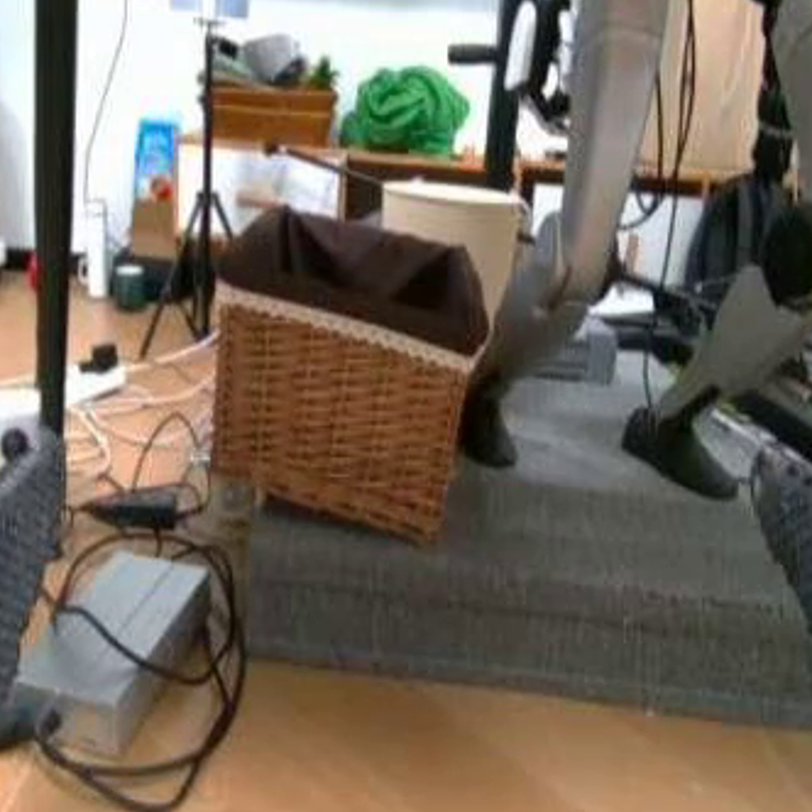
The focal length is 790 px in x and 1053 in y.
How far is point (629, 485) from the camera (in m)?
1.162
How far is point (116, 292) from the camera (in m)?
2.325
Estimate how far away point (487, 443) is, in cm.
120.4
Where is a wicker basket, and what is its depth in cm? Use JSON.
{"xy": [338, 409], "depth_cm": 94.2}
